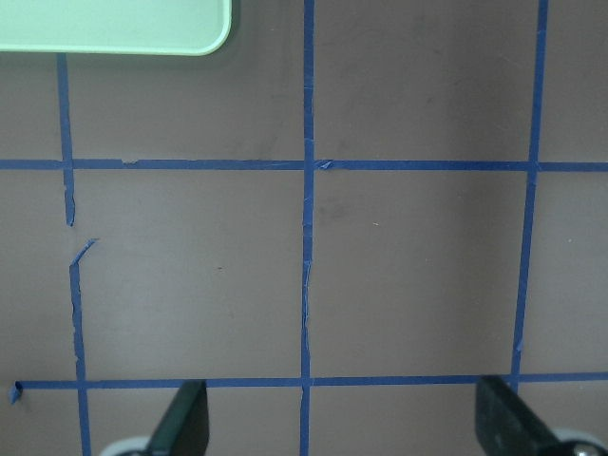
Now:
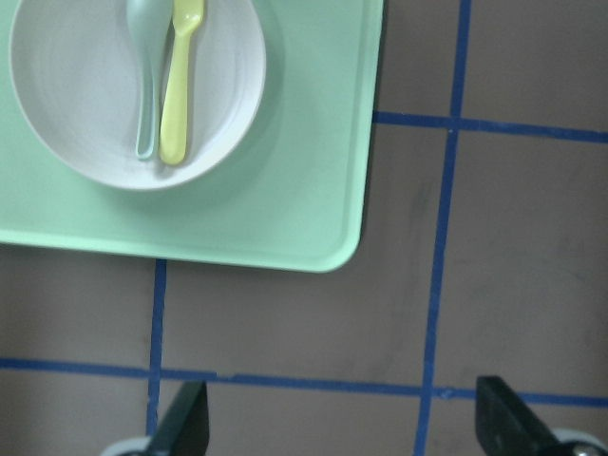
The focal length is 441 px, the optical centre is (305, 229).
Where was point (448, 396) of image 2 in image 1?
[328, 167]
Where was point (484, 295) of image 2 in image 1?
[352, 74]
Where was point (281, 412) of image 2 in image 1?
[183, 192]
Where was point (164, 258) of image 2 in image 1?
[63, 53]
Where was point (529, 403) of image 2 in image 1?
[401, 170]
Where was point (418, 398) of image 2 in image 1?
[302, 171]
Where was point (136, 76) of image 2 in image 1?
out of view
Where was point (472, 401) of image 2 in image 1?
[351, 171]
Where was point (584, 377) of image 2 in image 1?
[449, 144]
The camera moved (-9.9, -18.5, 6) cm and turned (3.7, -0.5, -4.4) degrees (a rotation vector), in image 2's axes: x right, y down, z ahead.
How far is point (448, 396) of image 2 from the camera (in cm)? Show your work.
Same point in image 1: (328, 167)
Lens distortion: small
With the camera's turn undone = (328, 167) rotated by (-3.7, 0.5, 4.4) degrees = (335, 198)
Shift in y = 198 − 396 = -198 px
Pixels from centre = 198 − 229 = -31 px
Depth = (focal length × move down − pixels from centre × move ahead) / shift = (441 × (-18.5) − (-31) × 6) / (-198) = (-8158.5 − (-186)) / (-198) = -7972.5 / (-198) = 40.3 cm
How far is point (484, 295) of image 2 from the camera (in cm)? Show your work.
Same point in image 1: (352, 74)
Lens distortion: small
With the camera's turn undone = (352, 74) rotated by (-3.7, 0.5, 4.4) degrees = (365, 109)
Shift in y = 109 − 295 = -186 px
Pixels from centre = 109 − 229 = -120 px
Depth = (focal length × move down − pixels from centre × move ahead) / shift = (441 × (-18.5) − (-120) × 6) / (-186) = (-8158.5 − (-720)) / (-186) = -7438.5 / (-186) = 40.0 cm
